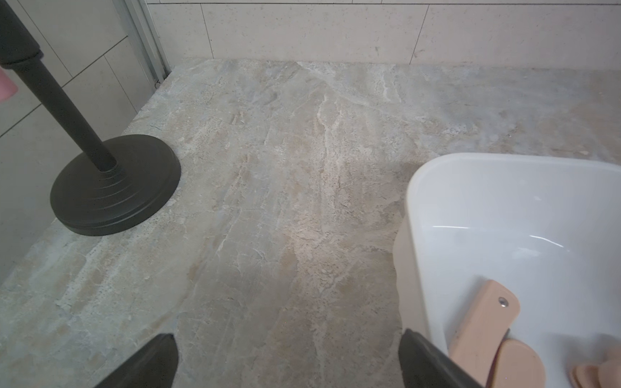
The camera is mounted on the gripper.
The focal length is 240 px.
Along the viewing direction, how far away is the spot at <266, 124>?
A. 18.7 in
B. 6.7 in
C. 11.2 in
C. 11.2 in

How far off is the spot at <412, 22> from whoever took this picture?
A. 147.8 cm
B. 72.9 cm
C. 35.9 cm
C. 35.9 cm

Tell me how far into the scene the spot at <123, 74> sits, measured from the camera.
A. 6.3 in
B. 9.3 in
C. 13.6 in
C. 13.6 in

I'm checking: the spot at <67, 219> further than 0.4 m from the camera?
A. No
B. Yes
A. No

